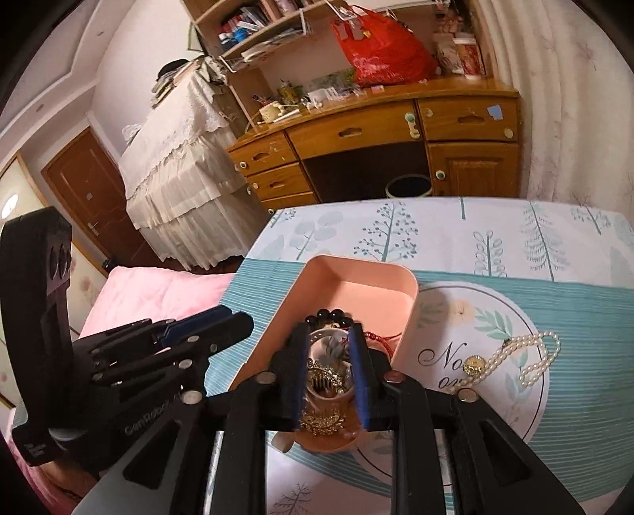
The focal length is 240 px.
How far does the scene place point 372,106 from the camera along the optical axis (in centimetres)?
70.0

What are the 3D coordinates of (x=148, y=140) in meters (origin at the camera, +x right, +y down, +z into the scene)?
(-1.384, -1.036, 1.347)

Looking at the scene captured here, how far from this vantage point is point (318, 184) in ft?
3.641

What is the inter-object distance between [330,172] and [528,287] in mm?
1100

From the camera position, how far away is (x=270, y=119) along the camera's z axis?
1015 mm

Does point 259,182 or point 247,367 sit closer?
point 247,367

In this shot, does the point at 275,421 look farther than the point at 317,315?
No

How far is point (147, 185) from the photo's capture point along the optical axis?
1.574m

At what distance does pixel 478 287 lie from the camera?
0.683ft

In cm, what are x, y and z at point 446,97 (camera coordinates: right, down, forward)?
(38.6, -55.2, 55.8)

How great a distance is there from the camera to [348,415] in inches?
6.54

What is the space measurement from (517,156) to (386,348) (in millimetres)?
853

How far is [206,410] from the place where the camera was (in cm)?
6.0

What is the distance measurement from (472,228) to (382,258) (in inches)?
4.74

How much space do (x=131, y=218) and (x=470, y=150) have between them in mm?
3057

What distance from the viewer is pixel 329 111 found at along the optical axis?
767 millimetres

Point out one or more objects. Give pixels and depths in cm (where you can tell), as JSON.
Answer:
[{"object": "tablecloth", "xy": [515, 242], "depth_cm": 21.8}, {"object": "pearl necklace", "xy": [542, 364]}]

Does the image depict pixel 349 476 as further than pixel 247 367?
No
